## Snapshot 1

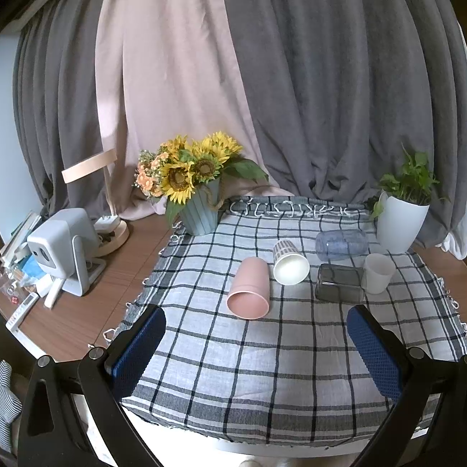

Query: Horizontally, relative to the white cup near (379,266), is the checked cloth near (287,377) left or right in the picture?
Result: Left.
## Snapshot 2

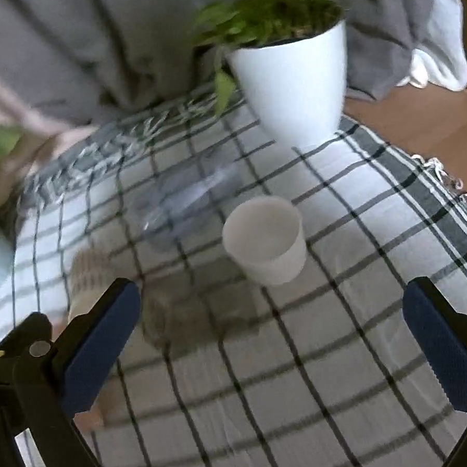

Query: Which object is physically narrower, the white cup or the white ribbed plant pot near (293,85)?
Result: The white cup.
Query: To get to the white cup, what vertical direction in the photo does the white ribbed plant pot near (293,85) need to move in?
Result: Down.
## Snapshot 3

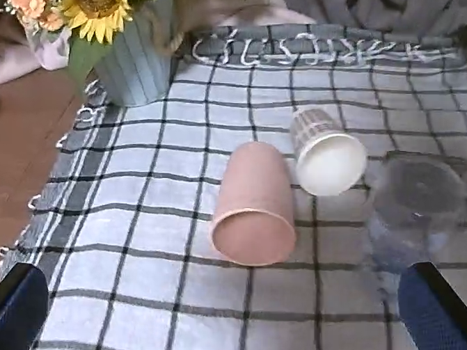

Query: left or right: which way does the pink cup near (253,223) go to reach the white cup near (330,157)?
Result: Right.
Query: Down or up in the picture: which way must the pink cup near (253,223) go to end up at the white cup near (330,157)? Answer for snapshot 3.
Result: Up.
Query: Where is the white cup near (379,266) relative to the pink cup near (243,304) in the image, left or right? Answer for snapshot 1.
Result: Right.
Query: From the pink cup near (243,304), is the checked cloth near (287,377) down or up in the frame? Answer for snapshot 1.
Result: Down.
